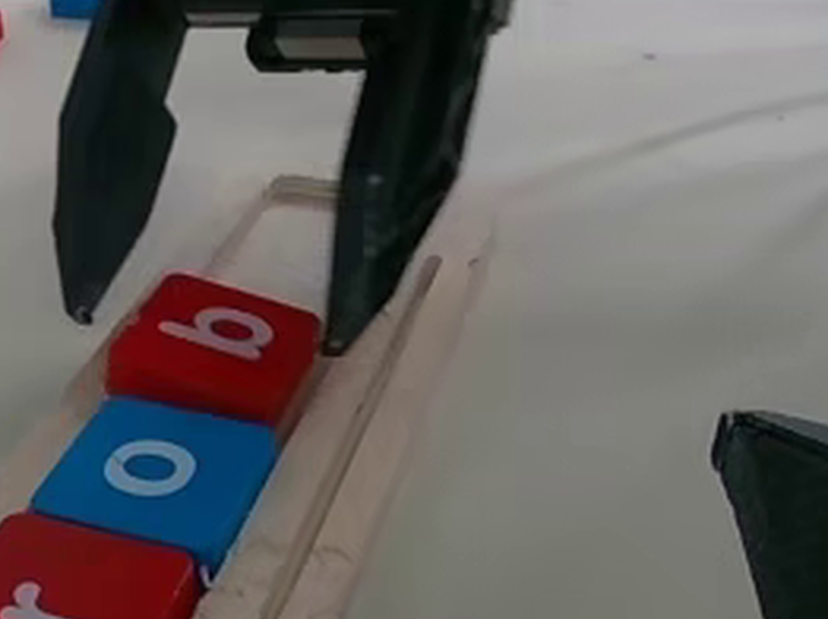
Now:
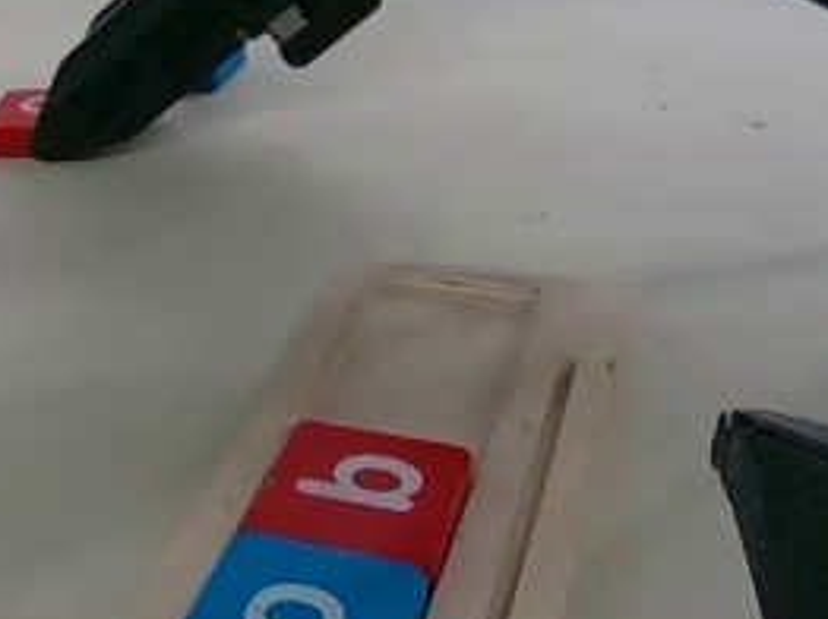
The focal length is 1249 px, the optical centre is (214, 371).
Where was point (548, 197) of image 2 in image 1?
hidden
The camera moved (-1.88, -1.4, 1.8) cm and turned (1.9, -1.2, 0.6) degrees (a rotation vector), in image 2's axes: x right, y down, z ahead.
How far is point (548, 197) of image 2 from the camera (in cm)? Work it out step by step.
In image 1: hidden, so can't triangulate
Depth by eye ≈ 33.8 cm
